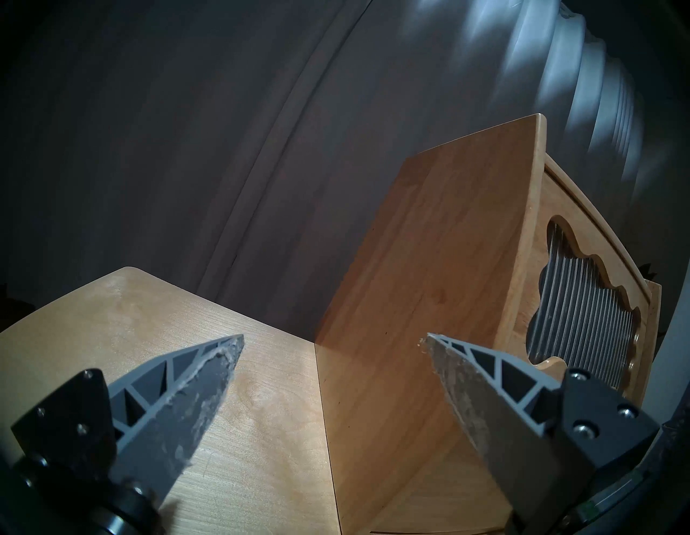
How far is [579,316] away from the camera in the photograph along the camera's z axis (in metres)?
0.230

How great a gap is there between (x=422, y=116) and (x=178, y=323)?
112.1cm

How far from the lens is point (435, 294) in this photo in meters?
0.230

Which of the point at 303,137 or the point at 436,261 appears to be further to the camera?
the point at 303,137

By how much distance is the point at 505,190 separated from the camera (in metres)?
0.200

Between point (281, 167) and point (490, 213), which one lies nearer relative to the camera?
point (490, 213)

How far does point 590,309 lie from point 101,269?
4.544 feet

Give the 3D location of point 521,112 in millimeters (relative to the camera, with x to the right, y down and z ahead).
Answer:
(867, -735, 1095)

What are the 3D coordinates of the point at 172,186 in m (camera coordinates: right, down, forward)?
(-0.613, -0.290, 0.893)

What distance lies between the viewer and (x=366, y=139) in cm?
99.5

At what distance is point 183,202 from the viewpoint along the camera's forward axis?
911 mm

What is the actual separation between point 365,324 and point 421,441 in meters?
0.174

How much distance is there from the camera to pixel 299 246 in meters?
1.021

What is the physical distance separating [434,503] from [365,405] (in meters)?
0.105

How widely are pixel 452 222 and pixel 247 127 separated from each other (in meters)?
0.906

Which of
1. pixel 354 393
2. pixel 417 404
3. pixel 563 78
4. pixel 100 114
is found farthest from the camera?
pixel 563 78

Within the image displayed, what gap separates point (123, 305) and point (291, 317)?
78.0 centimetres

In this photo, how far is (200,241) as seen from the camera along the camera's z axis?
95.0 centimetres

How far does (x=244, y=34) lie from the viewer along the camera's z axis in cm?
81.3

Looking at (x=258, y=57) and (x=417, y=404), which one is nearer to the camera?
(x=417, y=404)

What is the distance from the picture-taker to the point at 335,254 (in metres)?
1.057

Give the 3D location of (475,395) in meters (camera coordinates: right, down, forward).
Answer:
(0.042, 0.040, 0.076)

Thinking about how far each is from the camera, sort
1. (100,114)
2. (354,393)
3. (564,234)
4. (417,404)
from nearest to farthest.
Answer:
(417,404) → (564,234) → (354,393) → (100,114)
